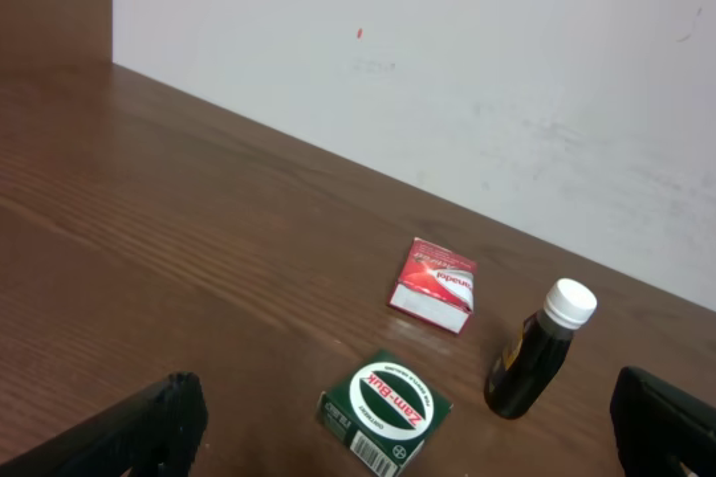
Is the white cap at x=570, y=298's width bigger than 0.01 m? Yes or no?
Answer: Yes.
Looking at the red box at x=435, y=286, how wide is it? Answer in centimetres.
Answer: 6.5 cm.
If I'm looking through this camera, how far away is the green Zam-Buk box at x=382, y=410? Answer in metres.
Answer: 0.257 m.
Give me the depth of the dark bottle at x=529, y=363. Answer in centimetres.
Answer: 29.7 cm.
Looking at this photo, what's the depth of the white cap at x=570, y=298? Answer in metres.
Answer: 0.277 m.
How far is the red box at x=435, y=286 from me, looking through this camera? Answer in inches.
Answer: 14.7 in.
